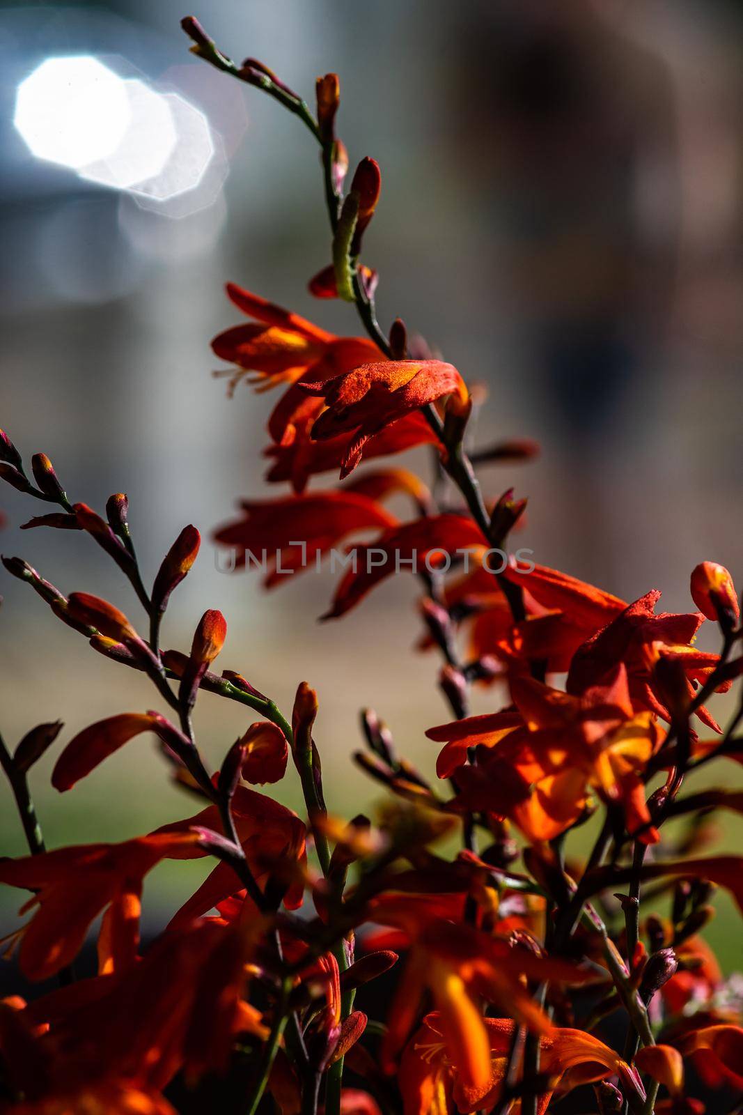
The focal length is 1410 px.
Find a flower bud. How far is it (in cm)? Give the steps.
Position in the image: (202, 655)
Edge pixels: (182, 706), (219, 611)
Size in pixels = √((219 - 182)² + (706 - 611)²) = 102 px
Actual size ≈ 1.8 cm
Distance = focal length · actual size / size in pixels = 1410 · 1.8 / 102 = 24.9 cm
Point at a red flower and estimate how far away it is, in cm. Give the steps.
Position in the image: (553, 756)
Edge pixels: (438, 765), (657, 747)
Size in pixels = √((657 - 438)² + (765 - 747)²) = 220 px
Actual size ≈ 3.7 cm
Distance = focal length · actual size / size in pixels = 1410 · 3.7 / 220 = 23.7 cm
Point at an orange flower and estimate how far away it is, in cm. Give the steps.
Position in the image: (148, 1016)
Edge pixels: (19, 1081), (264, 931)
Size in pixels = √((264 - 19)² + (1081 - 931)²) = 287 px
Actual size ≈ 4.6 cm
Distance = focal length · actual size / size in pixels = 1410 · 4.6 / 287 = 22.6 cm
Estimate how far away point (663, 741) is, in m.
0.250
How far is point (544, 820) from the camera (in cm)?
24.0
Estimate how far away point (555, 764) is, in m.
0.240
